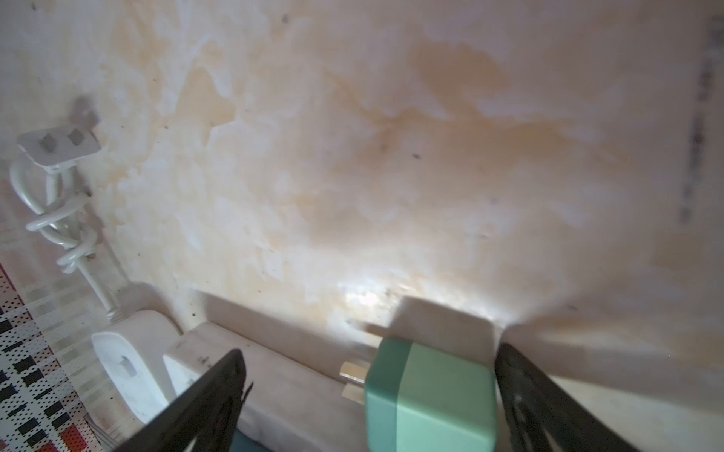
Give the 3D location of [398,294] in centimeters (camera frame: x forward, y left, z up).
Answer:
(10.7, -1.3, -2.9)

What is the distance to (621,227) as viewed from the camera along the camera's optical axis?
0.227 feet

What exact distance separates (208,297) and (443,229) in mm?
167

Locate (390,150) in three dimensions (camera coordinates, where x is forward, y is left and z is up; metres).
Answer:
(0.089, -0.008, 0.023)

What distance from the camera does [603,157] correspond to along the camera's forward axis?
66 mm

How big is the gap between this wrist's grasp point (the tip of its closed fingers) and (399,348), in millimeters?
21

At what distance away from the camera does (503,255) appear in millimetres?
84

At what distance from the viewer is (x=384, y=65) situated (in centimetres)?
8.2

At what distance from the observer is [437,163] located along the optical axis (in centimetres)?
8.4

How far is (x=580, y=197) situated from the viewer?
0.233 ft

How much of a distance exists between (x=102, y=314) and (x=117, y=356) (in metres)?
0.125

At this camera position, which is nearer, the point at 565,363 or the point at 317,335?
the point at 565,363

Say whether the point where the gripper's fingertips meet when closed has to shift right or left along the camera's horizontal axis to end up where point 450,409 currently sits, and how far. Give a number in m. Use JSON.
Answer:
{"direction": "right", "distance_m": 0.030}

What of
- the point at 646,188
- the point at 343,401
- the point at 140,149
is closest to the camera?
the point at 646,188

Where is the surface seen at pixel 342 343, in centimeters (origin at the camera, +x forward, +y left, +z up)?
(13.3, 1.3, -6.1)

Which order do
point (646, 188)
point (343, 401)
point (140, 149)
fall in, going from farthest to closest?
point (140, 149) → point (343, 401) → point (646, 188)

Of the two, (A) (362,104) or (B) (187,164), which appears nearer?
(A) (362,104)

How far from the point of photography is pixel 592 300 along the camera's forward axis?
78 millimetres

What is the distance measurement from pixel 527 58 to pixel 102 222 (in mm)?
295

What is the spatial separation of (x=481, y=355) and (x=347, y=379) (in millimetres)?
75

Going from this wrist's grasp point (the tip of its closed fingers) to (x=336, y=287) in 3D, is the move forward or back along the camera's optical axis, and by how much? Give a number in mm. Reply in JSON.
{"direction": "forward", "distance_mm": 27}

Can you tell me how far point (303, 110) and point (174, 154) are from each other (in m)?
0.092

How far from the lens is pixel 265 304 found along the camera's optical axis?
0.149m

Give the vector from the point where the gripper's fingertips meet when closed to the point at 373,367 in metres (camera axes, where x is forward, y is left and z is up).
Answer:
(0.009, -0.004, -0.005)

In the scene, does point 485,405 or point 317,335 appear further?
point 317,335

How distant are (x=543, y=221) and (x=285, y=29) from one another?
106 millimetres

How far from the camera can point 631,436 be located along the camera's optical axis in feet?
0.282
